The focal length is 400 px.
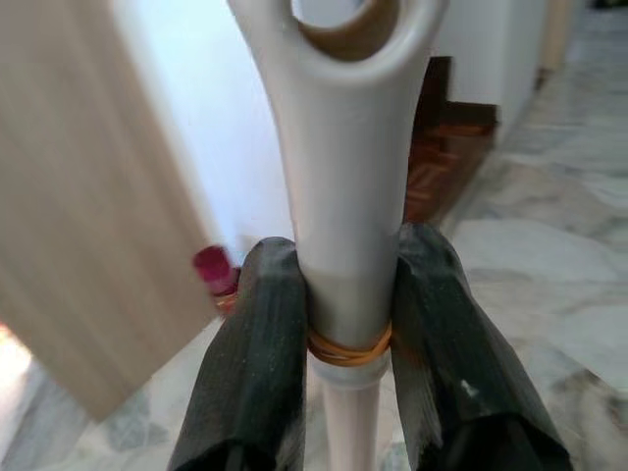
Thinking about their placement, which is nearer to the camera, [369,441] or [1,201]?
[369,441]

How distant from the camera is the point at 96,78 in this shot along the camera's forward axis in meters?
0.754

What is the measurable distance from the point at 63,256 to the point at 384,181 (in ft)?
2.890

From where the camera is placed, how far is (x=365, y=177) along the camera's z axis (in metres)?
0.064

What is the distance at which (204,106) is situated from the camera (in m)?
0.777

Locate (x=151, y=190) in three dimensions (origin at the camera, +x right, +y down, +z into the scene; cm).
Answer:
(-36.3, -9.2, 86.8)

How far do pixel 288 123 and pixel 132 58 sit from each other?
2.846 ft

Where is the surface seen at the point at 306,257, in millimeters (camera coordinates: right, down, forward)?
(-2, 5, 77)

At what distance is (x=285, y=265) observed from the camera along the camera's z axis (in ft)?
0.244

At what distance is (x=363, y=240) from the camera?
0.071 meters

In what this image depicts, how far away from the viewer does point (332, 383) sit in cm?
9.9

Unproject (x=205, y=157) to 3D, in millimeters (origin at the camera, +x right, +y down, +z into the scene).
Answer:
(-246, -164, 868)

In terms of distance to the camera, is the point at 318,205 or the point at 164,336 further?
the point at 164,336

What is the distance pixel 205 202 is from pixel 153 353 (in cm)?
39.9

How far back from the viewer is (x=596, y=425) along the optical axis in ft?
2.519

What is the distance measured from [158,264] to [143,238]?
0.252ft

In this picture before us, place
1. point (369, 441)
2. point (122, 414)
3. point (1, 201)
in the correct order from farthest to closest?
point (122, 414) > point (1, 201) > point (369, 441)

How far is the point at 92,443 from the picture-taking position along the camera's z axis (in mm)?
885

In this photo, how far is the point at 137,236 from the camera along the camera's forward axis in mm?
871

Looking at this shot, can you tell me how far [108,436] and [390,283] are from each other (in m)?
1.047

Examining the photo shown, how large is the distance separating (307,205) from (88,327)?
93.3 centimetres

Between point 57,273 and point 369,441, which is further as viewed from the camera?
point 57,273

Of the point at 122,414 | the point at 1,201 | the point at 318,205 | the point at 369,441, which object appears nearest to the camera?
the point at 318,205
